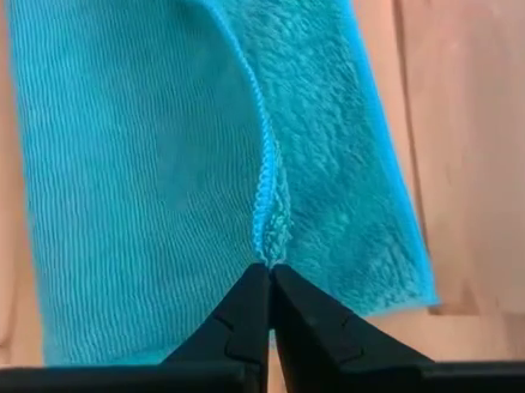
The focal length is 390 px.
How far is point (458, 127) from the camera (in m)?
0.155
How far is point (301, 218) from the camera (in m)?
0.152
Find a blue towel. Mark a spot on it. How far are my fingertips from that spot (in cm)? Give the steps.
Where the fingertips would meet: at (279, 281), depth ≈ 10.9 cm
Blue towel: at (210, 163), depth ≈ 16.7 cm
Ahead = object depth - fingertip depth = 16.7 - 10.9 = 5.8 cm
Right of the fingertips ≈ -2.4 cm
Down from the fingertips ≈ -4.0 cm
Straight-line distance = √(ahead² + right² + down²) = √(5.8² + (-2.4)² + (-4.0)²) = 7.4 cm
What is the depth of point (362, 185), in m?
0.152
